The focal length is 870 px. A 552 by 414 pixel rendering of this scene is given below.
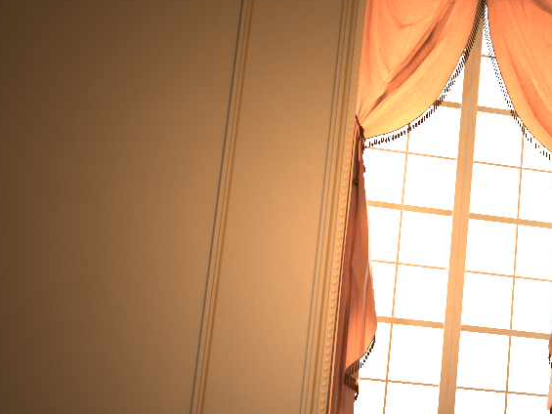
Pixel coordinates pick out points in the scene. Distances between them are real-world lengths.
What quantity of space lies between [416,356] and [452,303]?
35 cm

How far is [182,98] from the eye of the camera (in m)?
4.24

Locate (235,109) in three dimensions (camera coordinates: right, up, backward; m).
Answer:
(-0.19, 0.47, -4.32)

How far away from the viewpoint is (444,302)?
4.56m

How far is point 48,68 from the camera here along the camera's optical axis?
3.92 m

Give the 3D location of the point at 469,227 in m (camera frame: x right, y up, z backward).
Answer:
(1.05, -0.11, -4.66)

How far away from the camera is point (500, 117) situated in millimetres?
4812

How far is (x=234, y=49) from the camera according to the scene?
4394mm

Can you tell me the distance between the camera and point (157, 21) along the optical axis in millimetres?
4240

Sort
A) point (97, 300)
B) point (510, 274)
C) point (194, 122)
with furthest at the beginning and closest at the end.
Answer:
point (510, 274) > point (194, 122) > point (97, 300)

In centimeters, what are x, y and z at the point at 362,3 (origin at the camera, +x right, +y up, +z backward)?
(46, 107, -466)

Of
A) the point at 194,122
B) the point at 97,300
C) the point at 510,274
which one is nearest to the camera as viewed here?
the point at 97,300

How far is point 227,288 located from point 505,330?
153 centimetres

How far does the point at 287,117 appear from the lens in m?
4.43

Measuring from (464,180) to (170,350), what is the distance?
6.06 ft

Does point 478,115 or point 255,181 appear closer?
point 255,181

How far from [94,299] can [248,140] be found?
1076mm

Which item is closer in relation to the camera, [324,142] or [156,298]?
[156,298]

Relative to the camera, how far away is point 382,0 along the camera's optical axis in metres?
4.71

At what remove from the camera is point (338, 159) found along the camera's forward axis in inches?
175

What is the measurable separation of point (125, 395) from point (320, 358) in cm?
94

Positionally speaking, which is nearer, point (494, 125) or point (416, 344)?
point (416, 344)

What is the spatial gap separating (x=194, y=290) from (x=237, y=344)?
32cm
